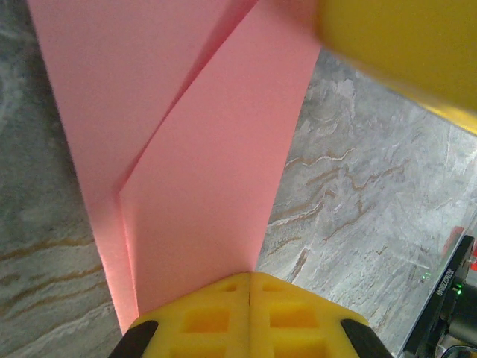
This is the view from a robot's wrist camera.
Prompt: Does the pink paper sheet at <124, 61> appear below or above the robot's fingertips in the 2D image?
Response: The pink paper sheet at <124, 61> appears above the robot's fingertips in the 2D image.

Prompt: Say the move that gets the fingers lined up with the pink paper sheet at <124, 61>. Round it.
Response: About 2 centimetres to the left and 7 centimetres up.

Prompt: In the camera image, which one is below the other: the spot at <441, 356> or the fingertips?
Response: The spot at <441, 356> appears below the fingertips in the camera image.

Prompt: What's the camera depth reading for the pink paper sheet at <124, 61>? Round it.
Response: Maybe 5 centimetres.

